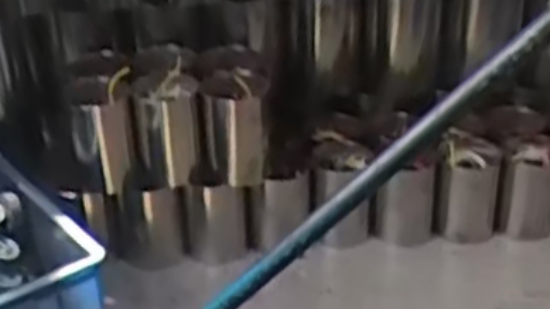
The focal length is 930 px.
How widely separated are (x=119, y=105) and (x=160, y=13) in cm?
19.9

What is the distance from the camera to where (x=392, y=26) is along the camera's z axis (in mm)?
1377

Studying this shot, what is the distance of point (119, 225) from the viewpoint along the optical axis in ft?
4.174

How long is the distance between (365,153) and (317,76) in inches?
5.44

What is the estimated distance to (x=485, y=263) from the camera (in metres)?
1.262

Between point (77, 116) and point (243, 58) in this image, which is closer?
point (77, 116)

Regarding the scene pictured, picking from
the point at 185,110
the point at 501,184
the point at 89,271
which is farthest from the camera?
the point at 501,184

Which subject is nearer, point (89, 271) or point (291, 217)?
point (89, 271)

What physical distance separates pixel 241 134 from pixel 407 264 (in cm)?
29.0

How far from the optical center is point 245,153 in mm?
1255

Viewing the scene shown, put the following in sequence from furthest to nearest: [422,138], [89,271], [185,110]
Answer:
[185,110]
[89,271]
[422,138]

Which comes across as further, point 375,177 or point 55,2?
point 55,2

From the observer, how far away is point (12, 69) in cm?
132.1

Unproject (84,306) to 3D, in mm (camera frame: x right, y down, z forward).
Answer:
(-225, 180, 1098)

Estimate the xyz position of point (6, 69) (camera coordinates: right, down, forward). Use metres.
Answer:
(-0.375, -0.118, 1.320)

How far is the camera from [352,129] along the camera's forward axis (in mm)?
1374

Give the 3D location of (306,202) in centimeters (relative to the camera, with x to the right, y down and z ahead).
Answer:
(4.3, 6.6, 127.8)

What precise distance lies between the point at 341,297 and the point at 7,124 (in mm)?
548

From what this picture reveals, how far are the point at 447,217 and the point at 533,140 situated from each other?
165 millimetres

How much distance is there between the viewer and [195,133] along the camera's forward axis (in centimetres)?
122.0

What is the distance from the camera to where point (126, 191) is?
124.1 centimetres

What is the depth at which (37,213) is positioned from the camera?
1.204 meters

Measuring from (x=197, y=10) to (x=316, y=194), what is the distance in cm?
30.9
